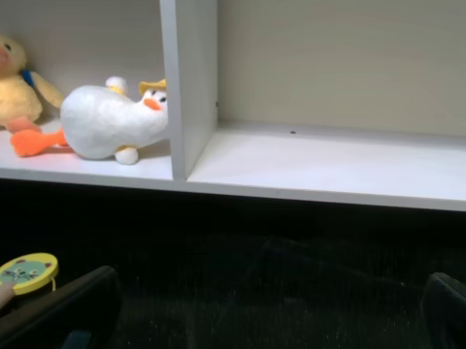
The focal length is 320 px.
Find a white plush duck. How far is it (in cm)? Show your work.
Location: (113, 125)
Opposite edges: (88, 157), (92, 85)
Size in the image = √((92 - 88)² + (157 - 85)²) = 72 px
True size ≈ 7.3 cm
Distance = focal length × true size / size in the image = 320 × 7.3 / 72 = 32.4 cm
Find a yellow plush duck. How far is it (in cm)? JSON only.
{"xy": [7, 103], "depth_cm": 38.3}
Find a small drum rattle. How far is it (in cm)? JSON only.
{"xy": [31, 270], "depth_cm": 29.0}
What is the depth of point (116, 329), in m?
0.262
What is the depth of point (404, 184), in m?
0.336
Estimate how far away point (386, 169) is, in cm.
36.8
